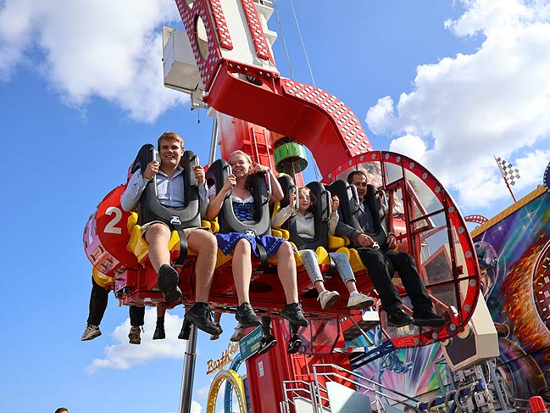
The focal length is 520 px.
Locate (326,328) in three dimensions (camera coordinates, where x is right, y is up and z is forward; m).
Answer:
(0.51, -1.20, 5.12)

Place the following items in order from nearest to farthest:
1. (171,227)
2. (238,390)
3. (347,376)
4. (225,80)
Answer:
1. (171,227)
2. (225,80)
3. (347,376)
4. (238,390)

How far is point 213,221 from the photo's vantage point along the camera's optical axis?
3826mm

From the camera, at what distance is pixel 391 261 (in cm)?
417

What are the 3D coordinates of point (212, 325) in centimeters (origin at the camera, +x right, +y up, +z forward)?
(-39, -74, 325)

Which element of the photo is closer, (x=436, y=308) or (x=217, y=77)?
(x=436, y=308)

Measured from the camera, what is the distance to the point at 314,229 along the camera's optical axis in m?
4.27

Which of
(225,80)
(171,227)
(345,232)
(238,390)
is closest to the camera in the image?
(171,227)

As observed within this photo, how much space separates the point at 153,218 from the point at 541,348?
852 cm

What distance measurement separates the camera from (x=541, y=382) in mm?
9395

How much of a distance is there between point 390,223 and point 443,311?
92 centimetres

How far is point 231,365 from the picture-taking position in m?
13.8

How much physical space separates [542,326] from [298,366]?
4.62m

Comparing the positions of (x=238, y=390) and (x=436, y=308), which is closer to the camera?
(x=436, y=308)

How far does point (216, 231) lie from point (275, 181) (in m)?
0.64

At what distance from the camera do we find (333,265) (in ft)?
13.2

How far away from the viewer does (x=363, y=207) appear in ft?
14.9

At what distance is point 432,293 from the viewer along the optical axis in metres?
4.12

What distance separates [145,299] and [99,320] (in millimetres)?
766

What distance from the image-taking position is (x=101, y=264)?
3.72 m

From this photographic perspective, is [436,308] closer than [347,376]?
Yes

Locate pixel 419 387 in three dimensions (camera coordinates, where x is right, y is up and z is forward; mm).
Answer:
(3448, -4295, 12342)

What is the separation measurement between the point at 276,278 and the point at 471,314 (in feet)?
4.96
